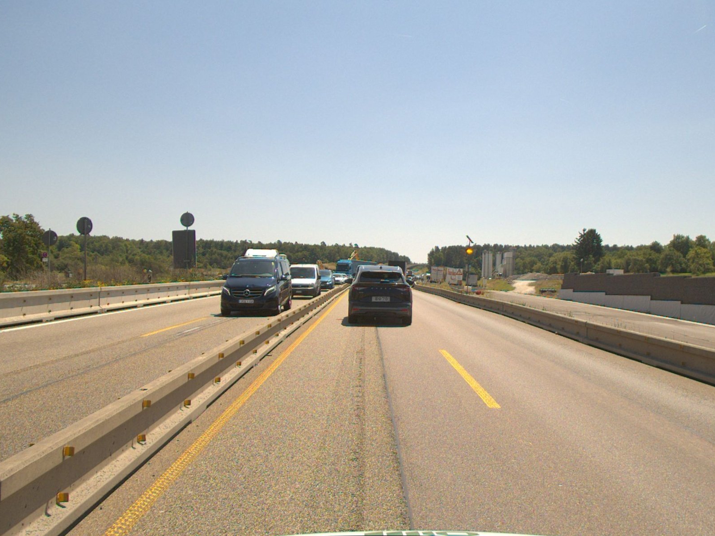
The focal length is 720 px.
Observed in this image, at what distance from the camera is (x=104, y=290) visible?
24319mm

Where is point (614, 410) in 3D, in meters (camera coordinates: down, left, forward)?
(1.56, -2.96, 8.21)

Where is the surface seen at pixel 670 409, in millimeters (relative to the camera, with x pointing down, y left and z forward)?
(1576, -3648, 8309)

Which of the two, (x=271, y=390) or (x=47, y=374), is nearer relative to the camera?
(x=271, y=390)

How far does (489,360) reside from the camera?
12563mm

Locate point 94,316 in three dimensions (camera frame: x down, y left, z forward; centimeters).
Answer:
(143, 809, 2253)

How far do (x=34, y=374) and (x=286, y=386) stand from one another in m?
3.84

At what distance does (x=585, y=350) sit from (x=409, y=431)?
9338 millimetres

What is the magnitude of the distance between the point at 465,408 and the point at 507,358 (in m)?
5.23

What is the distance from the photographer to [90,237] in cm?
2581

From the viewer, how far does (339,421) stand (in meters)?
7.25

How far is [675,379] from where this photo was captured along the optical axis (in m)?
11.1

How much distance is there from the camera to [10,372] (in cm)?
1072

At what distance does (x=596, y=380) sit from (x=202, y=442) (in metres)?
6.33

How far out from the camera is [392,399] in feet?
28.0

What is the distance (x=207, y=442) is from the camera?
6.42m

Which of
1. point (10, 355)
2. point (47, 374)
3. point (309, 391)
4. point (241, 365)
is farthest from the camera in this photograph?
point (10, 355)

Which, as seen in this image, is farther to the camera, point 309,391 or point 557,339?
point 557,339

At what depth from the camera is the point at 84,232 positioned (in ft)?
83.9

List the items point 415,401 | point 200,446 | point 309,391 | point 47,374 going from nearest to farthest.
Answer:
point 200,446 < point 415,401 < point 309,391 < point 47,374

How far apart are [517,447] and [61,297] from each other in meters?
17.9

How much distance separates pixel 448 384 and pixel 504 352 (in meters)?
4.36

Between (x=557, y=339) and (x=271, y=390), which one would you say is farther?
(x=557, y=339)
